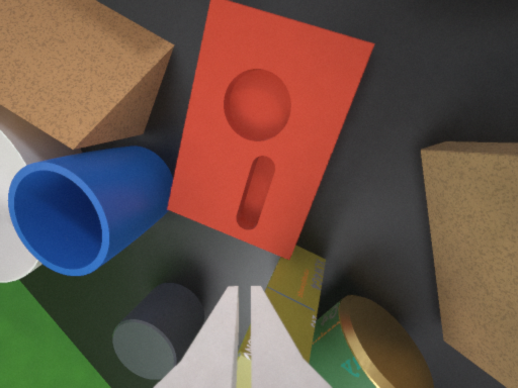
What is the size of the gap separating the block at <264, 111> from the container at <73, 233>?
7 millimeters
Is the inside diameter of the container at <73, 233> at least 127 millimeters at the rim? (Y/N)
N
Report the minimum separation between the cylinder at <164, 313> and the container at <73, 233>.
53 millimeters
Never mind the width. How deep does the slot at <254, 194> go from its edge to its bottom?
13 millimeters
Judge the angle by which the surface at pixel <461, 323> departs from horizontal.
58°
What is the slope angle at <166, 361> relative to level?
0°
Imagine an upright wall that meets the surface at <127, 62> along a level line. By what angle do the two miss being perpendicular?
44°
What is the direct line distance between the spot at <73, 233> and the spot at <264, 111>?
154 millimeters
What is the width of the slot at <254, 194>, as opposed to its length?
15 millimeters
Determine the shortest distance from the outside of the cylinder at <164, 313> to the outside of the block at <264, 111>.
79 millimeters
